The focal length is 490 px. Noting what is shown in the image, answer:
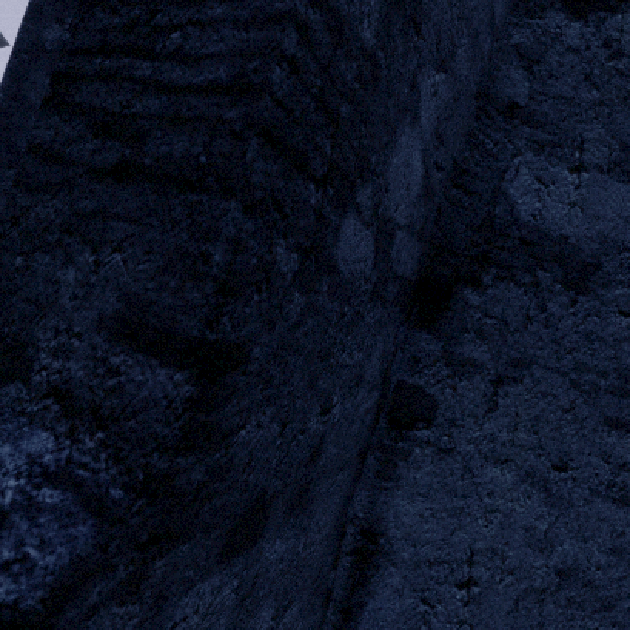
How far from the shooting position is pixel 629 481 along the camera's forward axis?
7.66 ft

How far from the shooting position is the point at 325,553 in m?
1.79

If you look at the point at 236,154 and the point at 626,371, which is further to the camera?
the point at 626,371

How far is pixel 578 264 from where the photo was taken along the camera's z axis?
7.26 ft

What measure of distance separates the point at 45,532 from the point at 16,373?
33 centimetres

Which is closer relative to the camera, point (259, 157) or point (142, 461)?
point (142, 461)

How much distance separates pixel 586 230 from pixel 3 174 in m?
4.00

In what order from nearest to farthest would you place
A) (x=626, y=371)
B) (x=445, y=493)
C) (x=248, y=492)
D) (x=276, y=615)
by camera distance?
(x=248, y=492) → (x=276, y=615) → (x=445, y=493) → (x=626, y=371)

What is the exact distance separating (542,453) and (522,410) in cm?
20

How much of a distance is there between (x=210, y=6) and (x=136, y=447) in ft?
2.52

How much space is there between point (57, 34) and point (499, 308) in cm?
399

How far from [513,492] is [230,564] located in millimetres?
1477

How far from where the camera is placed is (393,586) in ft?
6.86

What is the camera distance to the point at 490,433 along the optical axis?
85.0 inches

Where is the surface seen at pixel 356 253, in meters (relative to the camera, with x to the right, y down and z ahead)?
(0.10, -0.17, 1.29)

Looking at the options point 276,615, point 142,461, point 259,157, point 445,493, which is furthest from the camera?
point 445,493

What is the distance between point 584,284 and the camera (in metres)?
2.23

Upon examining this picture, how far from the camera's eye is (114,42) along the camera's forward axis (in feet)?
3.07

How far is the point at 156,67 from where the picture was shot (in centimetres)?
87

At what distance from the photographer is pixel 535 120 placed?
83.6 inches

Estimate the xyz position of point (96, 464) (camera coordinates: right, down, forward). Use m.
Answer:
(-0.34, 0.23, 0.76)

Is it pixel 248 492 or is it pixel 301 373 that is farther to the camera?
pixel 301 373

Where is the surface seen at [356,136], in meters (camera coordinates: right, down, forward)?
(0.09, -0.41, 1.10)
